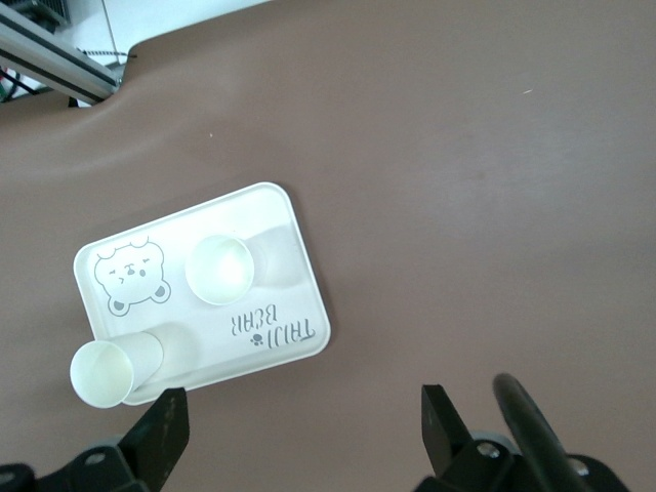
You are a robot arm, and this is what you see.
> The white cup at (110, 368) width? Give it in centimetres.
Probably around 6.9 cm.
> how long is the thing, the white cup at (110, 368)
Give it in centimetres.
About 10.3 cm.
> How far from the camera would you say the white cup at (110, 368) is? Give it in centimetres.
The camera is 43.9 cm from the white cup at (110, 368).
